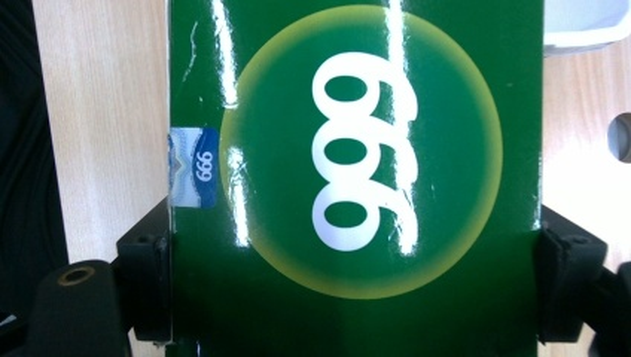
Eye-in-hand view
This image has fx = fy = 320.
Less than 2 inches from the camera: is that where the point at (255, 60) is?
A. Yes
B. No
B.
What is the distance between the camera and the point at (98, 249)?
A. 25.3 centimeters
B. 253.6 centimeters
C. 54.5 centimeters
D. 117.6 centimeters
A.
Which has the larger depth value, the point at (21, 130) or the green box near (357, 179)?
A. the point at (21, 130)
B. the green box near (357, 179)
A.
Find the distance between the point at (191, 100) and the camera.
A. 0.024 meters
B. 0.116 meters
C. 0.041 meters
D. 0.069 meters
D.
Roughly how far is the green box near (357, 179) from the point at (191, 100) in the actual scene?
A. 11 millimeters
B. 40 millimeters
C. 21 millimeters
B.
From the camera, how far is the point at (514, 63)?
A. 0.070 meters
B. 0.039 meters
A.
